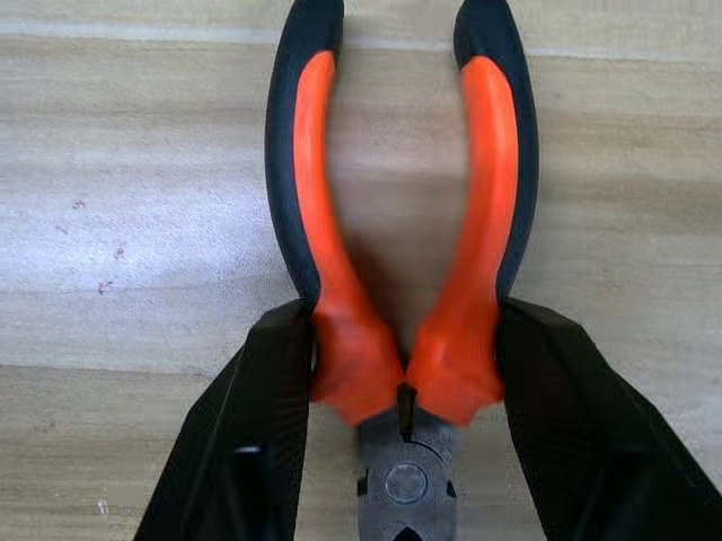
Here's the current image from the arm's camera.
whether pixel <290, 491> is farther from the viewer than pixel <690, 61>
no
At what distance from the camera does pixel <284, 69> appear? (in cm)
approx. 8.8 cm
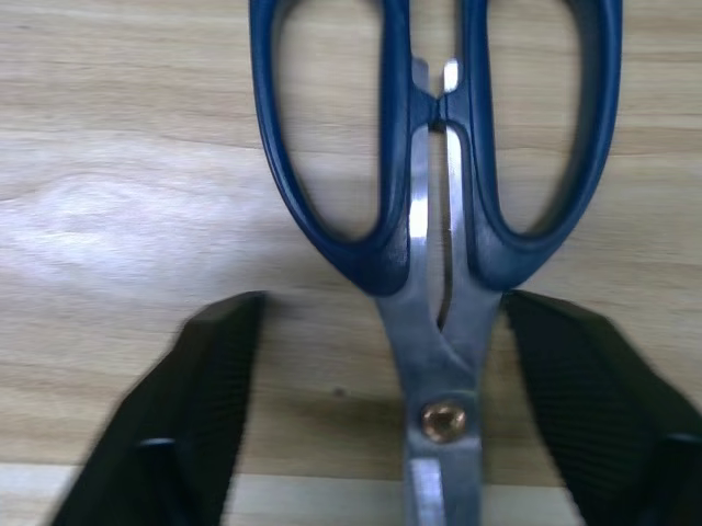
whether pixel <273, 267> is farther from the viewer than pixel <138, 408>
yes
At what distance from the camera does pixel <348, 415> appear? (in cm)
approx. 10.4 cm
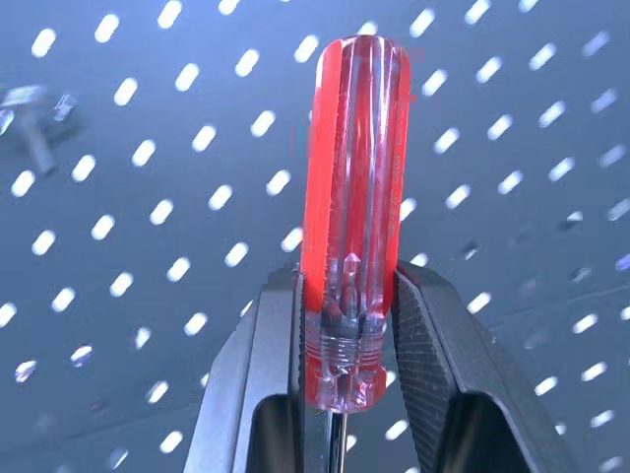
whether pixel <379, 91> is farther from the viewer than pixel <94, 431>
no
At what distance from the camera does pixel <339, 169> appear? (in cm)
approx. 8.6 cm
